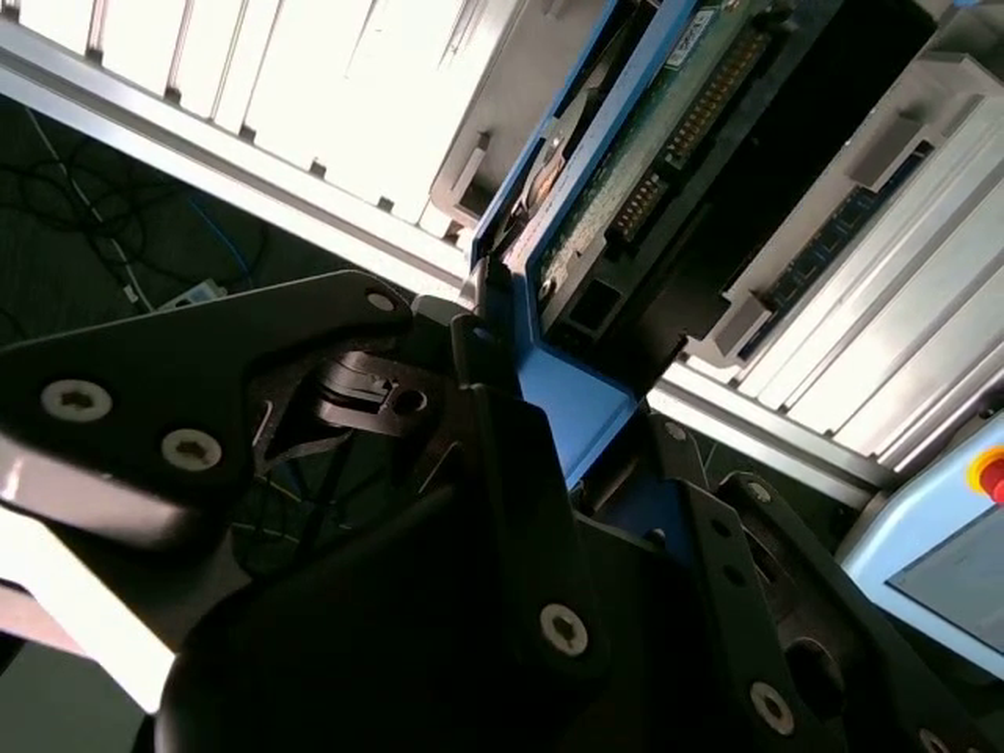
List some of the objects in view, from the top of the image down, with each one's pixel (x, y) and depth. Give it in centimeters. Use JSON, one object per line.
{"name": "red emergency stop button", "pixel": [990, 480], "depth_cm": 36.8}
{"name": "light blue control panel", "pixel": [932, 557], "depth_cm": 41.6}

